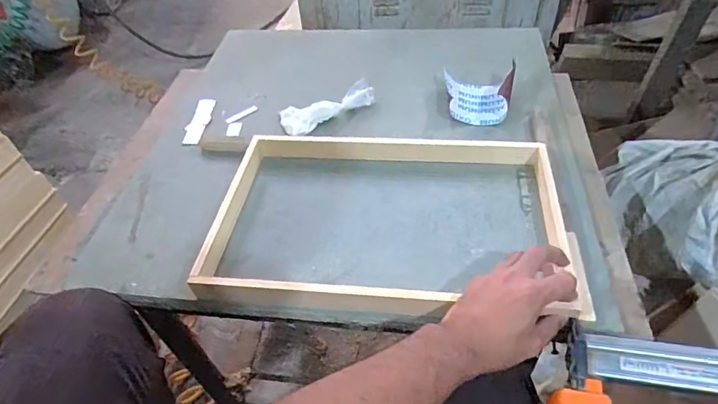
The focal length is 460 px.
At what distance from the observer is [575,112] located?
0.682m

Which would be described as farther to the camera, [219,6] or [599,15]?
[219,6]

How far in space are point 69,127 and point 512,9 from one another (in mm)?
1380

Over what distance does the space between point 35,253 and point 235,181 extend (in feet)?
1.013

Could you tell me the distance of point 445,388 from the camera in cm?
33.6

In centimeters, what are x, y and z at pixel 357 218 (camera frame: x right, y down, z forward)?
(-0.2, 2.0, 56.1)

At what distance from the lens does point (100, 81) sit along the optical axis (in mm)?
1654

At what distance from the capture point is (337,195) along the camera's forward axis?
23.47 inches

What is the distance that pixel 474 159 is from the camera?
0.618 meters

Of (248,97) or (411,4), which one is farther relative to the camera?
(411,4)

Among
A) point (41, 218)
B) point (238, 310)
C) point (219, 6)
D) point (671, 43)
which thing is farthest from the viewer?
point (219, 6)

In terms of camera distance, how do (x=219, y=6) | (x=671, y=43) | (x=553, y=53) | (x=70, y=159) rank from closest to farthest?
(x=671, y=43) < (x=70, y=159) < (x=553, y=53) < (x=219, y=6)

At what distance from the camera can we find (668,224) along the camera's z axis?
0.637 meters

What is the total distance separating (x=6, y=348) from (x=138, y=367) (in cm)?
11.3

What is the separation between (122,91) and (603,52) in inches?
63.01

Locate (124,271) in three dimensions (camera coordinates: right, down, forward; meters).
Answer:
(-0.271, 0.080, 0.533)

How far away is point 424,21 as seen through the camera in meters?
1.410

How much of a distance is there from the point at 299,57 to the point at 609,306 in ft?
2.063

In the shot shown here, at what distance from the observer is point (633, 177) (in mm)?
679

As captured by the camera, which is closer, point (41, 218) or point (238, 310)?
point (238, 310)

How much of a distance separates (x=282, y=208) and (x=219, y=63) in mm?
396

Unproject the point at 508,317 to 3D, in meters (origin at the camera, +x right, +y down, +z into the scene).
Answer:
(0.123, 0.095, 0.379)

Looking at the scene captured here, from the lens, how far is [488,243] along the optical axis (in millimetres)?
519
